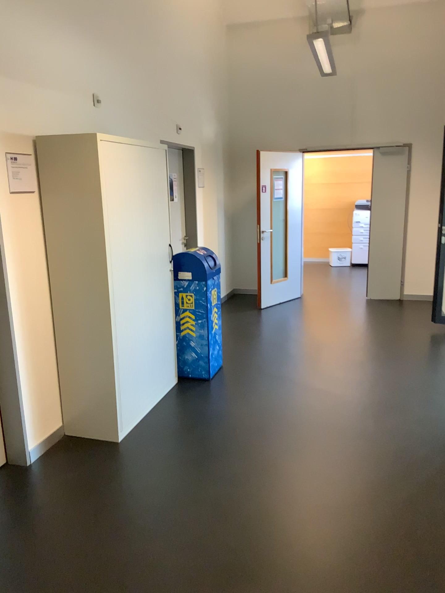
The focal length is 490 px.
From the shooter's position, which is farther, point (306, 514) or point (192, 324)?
point (192, 324)

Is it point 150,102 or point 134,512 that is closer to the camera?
point 134,512

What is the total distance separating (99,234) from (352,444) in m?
1.99

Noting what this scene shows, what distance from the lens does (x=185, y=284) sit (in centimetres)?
395

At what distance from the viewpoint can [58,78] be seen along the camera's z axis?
120 inches

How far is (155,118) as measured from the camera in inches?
182

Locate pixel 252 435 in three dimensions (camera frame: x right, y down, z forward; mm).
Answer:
(201, 940, 3182)

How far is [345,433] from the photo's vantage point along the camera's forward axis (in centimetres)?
317

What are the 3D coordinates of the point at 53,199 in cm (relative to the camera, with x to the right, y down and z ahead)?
(-100, -54, 292)

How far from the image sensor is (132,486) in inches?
105

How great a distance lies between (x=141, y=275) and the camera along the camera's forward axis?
134 inches

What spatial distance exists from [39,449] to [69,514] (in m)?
0.69

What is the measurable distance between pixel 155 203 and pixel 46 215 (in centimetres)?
85

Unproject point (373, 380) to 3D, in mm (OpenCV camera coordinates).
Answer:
(1230, 730, 4000)

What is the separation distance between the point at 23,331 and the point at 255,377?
78.9 inches

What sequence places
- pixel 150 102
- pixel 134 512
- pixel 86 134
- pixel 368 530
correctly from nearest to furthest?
pixel 368 530 < pixel 134 512 < pixel 86 134 < pixel 150 102

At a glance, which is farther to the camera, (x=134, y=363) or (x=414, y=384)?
(x=414, y=384)

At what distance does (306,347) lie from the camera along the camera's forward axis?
4.88 m

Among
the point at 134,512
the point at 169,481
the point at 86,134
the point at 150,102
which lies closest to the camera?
the point at 134,512

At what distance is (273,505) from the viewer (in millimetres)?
2484

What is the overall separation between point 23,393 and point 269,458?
1.48 m

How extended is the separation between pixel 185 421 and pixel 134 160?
180 cm

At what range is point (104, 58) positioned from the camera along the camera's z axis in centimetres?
361
